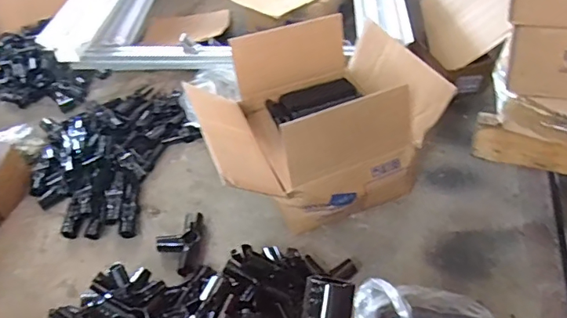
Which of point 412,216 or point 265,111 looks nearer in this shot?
point 412,216

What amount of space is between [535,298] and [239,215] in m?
0.59

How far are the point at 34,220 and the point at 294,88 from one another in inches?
24.89

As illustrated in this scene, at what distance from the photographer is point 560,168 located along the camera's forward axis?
99.9 cm

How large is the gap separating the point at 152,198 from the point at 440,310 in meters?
0.65

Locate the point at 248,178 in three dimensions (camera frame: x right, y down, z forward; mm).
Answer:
(-60, 34, 873)

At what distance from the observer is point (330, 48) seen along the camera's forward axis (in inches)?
45.86

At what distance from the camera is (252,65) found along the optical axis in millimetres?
1116

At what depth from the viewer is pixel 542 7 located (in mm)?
764

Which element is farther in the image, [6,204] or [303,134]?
[6,204]

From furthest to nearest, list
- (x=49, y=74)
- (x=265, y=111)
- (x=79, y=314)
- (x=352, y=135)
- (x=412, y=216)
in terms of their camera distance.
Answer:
(x=49, y=74), (x=265, y=111), (x=412, y=216), (x=352, y=135), (x=79, y=314)

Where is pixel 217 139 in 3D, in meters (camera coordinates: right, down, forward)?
(-0.121, -0.037, 0.923)

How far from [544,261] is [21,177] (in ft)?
3.64

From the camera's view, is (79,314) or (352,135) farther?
(352,135)

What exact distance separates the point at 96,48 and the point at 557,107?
1.09m

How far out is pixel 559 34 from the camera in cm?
78.0

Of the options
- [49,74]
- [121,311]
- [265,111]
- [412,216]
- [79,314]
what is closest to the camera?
[121,311]

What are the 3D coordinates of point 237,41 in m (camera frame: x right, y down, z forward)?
(-0.101, -0.259, 1.089)

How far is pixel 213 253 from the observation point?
3.213 feet

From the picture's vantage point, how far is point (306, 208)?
96.2cm

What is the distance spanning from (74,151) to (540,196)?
104.1 cm

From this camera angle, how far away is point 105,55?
129.9 cm

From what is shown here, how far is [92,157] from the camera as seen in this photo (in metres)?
1.12
